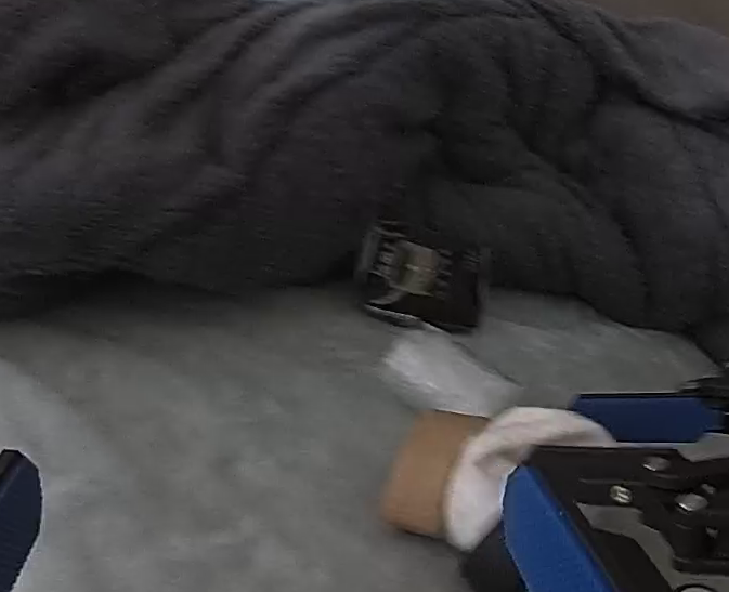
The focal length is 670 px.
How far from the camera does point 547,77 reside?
0.447 metres

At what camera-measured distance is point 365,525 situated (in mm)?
234

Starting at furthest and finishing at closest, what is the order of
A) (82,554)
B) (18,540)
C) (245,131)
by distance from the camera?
(245,131) > (82,554) > (18,540)

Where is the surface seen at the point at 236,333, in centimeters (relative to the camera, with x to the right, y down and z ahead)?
(-6.3, 1.9, 32.7)

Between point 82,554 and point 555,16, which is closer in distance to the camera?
point 82,554

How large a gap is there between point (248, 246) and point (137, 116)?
0.268 ft

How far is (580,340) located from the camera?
40.4 centimetres

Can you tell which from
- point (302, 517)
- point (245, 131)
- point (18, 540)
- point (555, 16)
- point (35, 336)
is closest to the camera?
point (18, 540)

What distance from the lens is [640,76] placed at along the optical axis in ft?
1.451

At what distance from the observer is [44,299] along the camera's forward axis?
0.278 metres

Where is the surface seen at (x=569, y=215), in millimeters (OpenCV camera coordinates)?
(134, -51, 419)

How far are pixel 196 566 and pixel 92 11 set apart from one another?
0.275 metres

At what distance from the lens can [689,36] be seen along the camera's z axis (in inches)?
17.97

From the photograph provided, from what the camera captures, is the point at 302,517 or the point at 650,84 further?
the point at 650,84

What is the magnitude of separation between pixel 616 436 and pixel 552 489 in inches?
5.48

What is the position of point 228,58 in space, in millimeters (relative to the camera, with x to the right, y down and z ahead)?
(-74, -134, 353)

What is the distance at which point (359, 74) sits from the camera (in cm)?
36.1

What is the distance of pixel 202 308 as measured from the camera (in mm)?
338

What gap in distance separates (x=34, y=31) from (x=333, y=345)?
0.723 feet

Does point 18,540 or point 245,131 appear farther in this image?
point 245,131

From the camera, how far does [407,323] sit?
1.229 ft

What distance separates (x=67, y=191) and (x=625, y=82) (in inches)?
15.55

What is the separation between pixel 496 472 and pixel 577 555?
11.9cm
